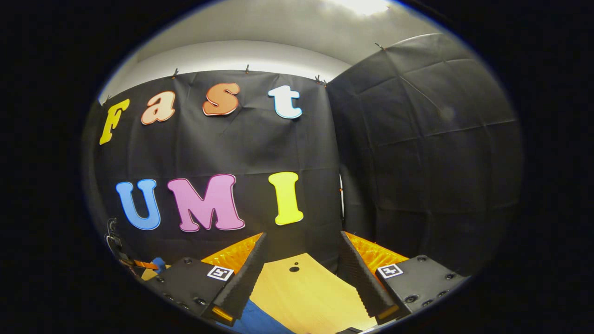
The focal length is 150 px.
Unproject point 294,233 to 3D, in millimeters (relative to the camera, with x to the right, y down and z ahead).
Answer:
(-13, 437, 795)

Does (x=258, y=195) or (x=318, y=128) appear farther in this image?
(x=318, y=128)

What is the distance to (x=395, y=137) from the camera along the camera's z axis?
66.6cm

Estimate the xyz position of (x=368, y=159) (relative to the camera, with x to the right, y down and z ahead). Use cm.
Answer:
(43.1, -5.6, 83.0)

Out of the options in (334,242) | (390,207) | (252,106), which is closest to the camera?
(390,207)

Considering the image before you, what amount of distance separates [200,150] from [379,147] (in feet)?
3.133

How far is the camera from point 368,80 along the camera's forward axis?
0.767 m

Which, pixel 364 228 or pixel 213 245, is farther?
pixel 364 228

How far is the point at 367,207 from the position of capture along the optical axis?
84.3 cm

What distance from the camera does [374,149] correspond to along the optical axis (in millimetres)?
786

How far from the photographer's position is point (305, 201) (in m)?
0.850

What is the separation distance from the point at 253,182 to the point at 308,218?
406 mm

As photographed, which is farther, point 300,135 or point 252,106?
point 300,135

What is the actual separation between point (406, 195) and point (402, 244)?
0.319 meters

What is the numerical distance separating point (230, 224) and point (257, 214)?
15.5 cm

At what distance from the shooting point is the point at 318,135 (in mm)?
973

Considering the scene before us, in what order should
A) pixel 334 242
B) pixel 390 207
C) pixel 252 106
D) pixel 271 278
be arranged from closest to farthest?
pixel 271 278
pixel 390 207
pixel 252 106
pixel 334 242

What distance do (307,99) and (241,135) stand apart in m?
0.590

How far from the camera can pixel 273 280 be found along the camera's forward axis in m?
0.537

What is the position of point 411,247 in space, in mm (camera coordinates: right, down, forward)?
(614, 484, 517)

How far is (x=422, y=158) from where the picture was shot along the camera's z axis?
0.537m

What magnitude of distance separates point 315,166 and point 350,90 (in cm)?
69.1

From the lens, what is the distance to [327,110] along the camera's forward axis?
1063 mm
